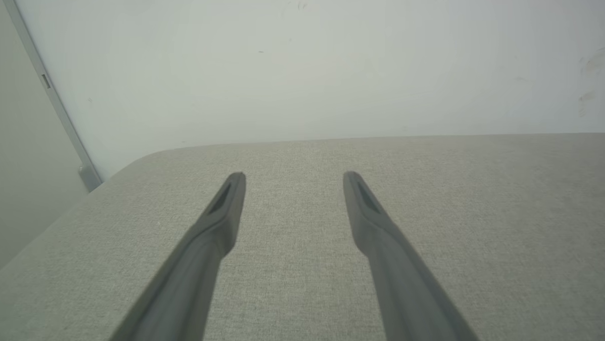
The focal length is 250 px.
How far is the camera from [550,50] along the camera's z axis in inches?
21.89

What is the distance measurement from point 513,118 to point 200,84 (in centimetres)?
84.9

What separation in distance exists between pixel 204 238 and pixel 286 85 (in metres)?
0.606

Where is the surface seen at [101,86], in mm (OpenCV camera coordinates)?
(-556, -233, 665)

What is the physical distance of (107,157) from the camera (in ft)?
2.603

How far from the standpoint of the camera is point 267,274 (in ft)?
0.784

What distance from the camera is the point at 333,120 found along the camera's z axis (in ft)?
2.205

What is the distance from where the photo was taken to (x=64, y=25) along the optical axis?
58.3 cm

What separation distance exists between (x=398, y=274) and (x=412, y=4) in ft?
2.143

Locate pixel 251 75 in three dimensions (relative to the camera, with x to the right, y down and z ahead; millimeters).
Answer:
(-129, -244, 626)

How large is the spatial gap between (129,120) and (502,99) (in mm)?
1040

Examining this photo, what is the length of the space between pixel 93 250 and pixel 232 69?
1.608 feet

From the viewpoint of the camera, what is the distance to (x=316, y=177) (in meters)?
0.368

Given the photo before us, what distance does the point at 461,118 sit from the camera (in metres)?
0.654

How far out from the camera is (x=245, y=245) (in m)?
0.269

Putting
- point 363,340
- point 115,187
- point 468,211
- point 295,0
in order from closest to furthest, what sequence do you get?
point 363,340 < point 468,211 < point 115,187 < point 295,0

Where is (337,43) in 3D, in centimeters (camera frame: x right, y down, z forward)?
(8.4, -30.3, 57.8)

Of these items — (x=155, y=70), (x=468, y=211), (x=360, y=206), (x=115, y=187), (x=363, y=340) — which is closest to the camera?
(x=360, y=206)

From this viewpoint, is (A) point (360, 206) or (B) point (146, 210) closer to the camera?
(A) point (360, 206)

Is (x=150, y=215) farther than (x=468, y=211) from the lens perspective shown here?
Yes

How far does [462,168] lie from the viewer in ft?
1.169

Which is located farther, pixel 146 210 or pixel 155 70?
pixel 155 70

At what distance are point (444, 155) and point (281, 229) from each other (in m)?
0.290
